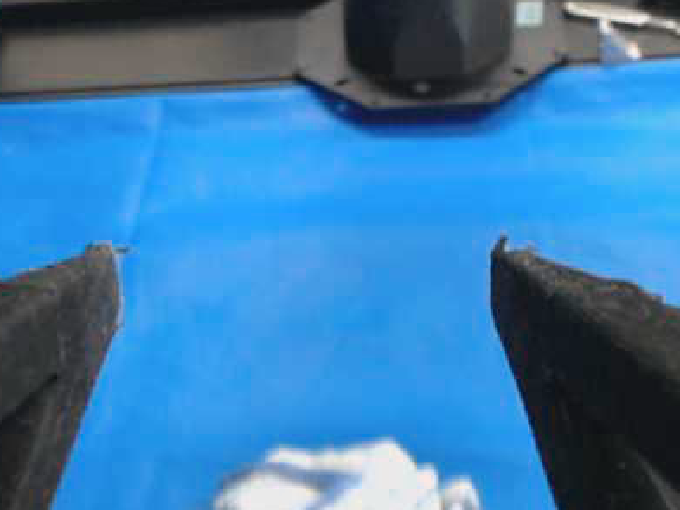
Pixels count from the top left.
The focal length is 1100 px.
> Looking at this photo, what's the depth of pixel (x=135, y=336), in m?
0.633 m from the camera.
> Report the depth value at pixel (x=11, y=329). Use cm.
Maybe 12.0 cm.
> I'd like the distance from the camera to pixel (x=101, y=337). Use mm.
Roughly 158 mm.
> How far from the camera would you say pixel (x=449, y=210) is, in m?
That's 0.698 m.
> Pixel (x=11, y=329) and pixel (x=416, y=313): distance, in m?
Somewhere around 0.516 m.
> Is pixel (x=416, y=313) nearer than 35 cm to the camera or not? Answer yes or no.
no
